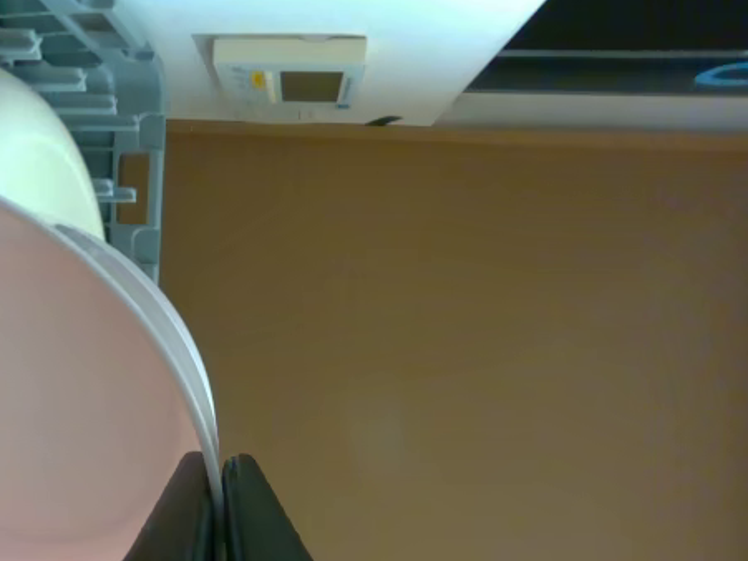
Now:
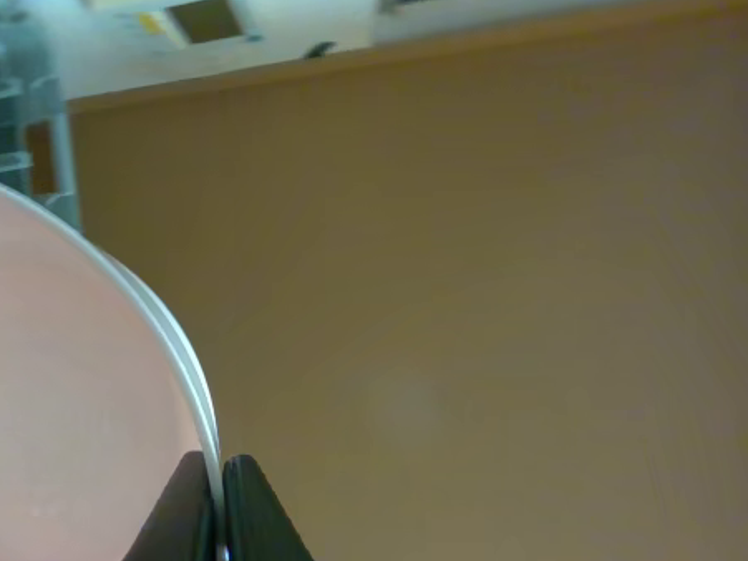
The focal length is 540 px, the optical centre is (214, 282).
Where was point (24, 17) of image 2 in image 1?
[151, 56]
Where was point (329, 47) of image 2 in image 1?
[393, 120]
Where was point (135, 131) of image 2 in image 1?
[190, 161]
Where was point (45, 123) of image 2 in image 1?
[144, 157]
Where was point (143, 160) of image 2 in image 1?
[194, 189]
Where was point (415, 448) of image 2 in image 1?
[412, 506]
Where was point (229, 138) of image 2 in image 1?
[282, 185]
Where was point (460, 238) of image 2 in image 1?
[483, 317]
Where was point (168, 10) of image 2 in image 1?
[280, 73]
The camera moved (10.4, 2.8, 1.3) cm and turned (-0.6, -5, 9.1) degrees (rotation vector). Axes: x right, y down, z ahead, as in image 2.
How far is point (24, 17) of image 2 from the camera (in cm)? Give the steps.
Match in image 1: (151, 56)
Lens distortion: small
Without the rotation = (151, 56) rotated by (0.6, 5, -9.1) degrees = (163, 61)
Disparity in x = 163 - 24 = 139 px
Pixels from centre = 163 - 214 = -51 px
Depth = (focal length * move right - pixels from centre * move ahead) / disparity = (540 * 10.4 - (-51) * 1.3) / 139 = (5616 - (-66.3)) / 139 = 5682.3 / 139 = 40.9 cm
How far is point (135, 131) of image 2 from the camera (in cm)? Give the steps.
Match in image 1: (190, 161)
Lens distortion: small
Without the rotation = (190, 161) rotated by (0.6, 5, -9.1) degrees = (218, 157)
Disparity in x = 218 - 135 = 83 px
Pixels from centre = 218 - 214 = 4 px
Depth = (focal length * move right - pixels from centre * move ahead) / disparity = (540 * 10.4 - 4 * 1.3) / 83 = (5616 - 5.2) / 83 = 5610.8 / 83 = 67.6 cm
